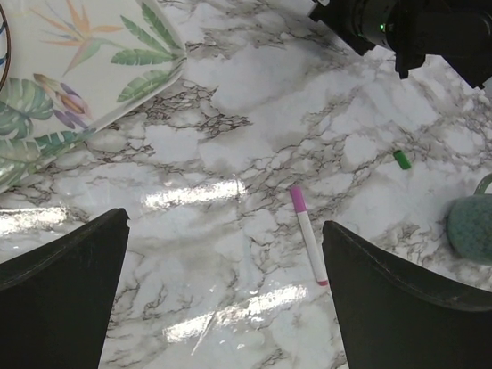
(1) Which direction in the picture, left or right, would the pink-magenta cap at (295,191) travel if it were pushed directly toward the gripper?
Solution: left
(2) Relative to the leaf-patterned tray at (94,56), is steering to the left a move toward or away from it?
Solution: toward
